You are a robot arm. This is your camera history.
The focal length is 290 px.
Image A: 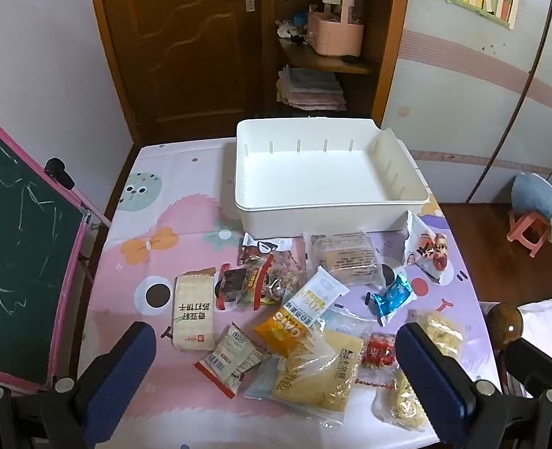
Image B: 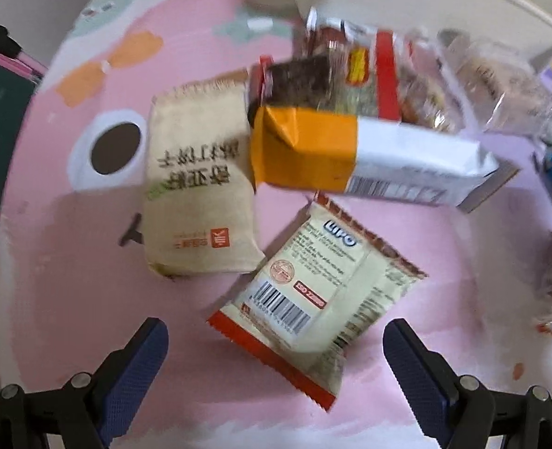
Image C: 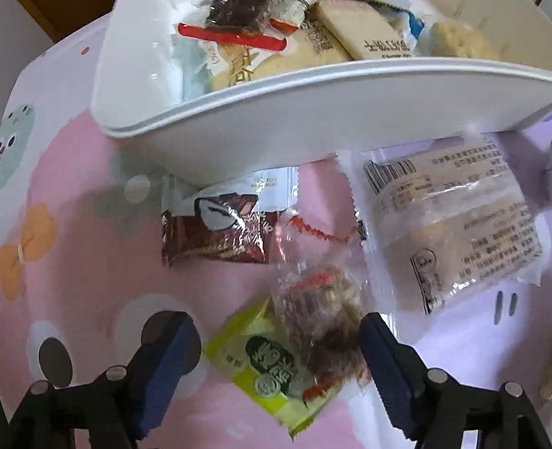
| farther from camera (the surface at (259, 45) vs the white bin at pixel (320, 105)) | the surface at (259, 45) |
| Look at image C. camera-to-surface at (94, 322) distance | 161 millimeters |
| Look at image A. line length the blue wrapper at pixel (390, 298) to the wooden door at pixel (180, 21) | 1524 millimeters |
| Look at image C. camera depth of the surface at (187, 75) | 195 millimeters |
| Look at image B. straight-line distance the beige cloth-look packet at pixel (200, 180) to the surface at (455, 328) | 162 millimeters |
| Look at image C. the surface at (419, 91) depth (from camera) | 106 millimeters |
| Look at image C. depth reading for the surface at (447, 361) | 139 millimeters |
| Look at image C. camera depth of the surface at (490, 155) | 123 millimeters |
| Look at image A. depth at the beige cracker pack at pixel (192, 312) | 380 millimeters |
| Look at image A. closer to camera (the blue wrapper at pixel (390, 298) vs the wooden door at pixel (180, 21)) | the blue wrapper |
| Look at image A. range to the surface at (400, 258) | 452 millimeters |
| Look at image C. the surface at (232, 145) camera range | 124 millimeters |
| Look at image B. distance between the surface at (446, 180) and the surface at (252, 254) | 99 millimeters |
